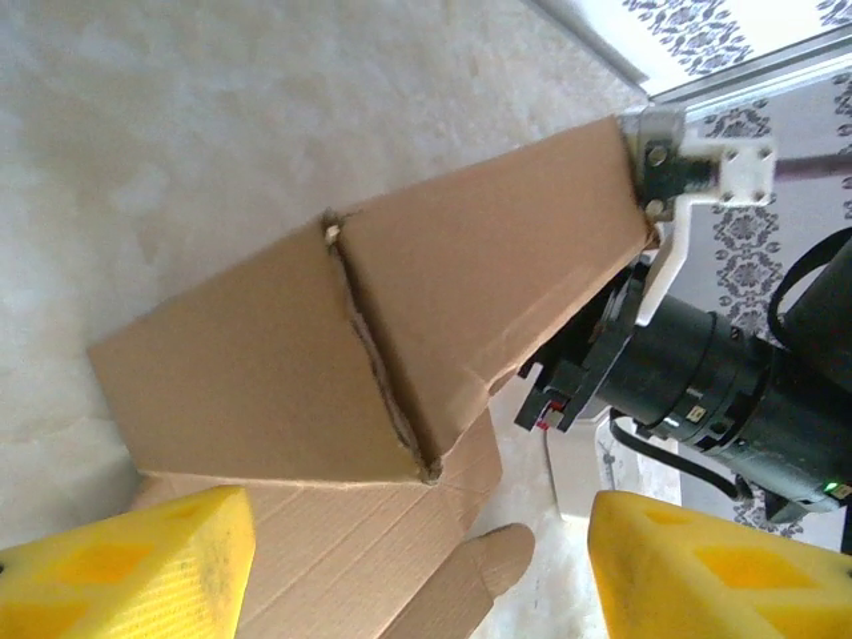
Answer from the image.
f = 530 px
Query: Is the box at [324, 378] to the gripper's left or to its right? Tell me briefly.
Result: Measured against the claw, the box at [324, 378] lies left.
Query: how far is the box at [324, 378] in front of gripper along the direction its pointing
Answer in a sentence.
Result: Projected onto the approach axis, the distance from the fingertips to the box at [324, 378] comes to 0.023 m.
